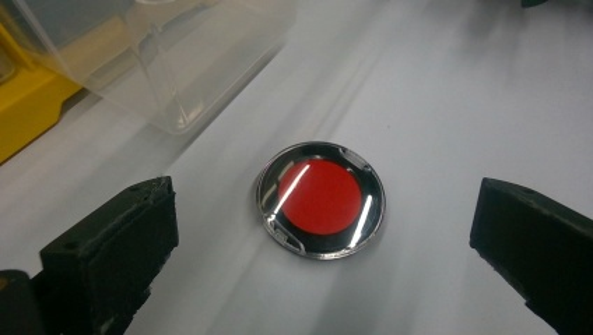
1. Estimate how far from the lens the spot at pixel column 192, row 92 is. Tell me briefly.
Depth: 192 mm.
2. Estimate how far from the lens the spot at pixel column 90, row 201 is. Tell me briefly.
Depth: 147 mm.
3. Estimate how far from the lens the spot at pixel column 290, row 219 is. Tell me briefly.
Depth: 141 mm.
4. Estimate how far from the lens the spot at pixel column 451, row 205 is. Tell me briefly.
Depth: 159 mm.
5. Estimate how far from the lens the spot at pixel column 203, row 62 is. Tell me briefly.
Depth: 209 mm.
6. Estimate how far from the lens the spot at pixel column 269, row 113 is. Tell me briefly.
Depth: 187 mm.
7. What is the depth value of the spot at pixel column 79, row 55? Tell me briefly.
Roughly 132 mm from the viewpoint.
